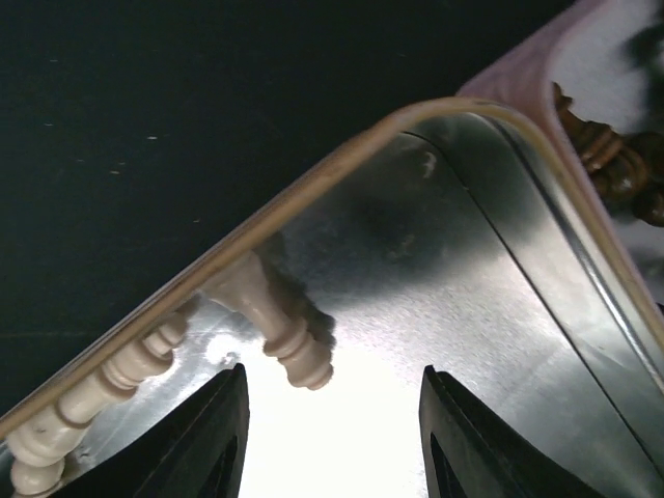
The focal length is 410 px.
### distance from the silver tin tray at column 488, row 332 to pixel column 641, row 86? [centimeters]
9.1

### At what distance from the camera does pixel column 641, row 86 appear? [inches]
5.0

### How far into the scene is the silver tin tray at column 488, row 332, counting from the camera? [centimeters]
13.7

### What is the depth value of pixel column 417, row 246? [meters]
0.129

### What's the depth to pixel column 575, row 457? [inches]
5.8

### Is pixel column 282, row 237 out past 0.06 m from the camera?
Yes

